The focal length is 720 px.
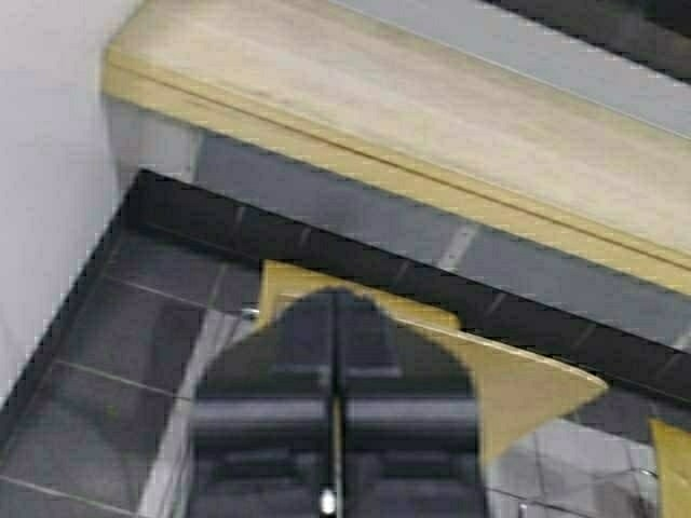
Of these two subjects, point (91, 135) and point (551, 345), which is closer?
point (91, 135)

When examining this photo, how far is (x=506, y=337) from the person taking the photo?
195.7 cm

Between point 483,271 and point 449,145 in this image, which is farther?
point 483,271

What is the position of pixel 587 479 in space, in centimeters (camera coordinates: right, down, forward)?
(58.9, 48.4, 173.2)

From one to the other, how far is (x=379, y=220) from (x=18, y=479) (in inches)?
38.26

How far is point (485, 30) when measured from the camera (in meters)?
1.643

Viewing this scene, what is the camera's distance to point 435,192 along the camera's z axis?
123.2 centimetres

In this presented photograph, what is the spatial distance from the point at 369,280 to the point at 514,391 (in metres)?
1.062

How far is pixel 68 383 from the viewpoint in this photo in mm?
1467

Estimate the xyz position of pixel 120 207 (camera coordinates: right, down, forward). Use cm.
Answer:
(-52.4, -17.0, 166.7)

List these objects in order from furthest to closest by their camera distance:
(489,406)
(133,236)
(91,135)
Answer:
(133,236), (91,135), (489,406)

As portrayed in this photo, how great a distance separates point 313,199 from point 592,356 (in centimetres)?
89.4

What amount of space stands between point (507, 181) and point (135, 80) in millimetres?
642

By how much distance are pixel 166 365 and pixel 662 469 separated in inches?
39.80

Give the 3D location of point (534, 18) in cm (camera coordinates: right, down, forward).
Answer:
(44.2, -61.1, 166.4)

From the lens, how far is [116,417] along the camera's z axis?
145.2 cm

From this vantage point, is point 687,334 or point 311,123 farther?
point 687,334

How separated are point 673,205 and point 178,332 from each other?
1.082 metres

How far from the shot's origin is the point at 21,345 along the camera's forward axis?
3.983 feet

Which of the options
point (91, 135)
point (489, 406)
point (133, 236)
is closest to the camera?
point (489, 406)

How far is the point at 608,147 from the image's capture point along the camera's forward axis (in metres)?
1.464

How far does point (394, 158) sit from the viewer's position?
47.14 inches

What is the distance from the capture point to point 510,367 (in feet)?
2.631
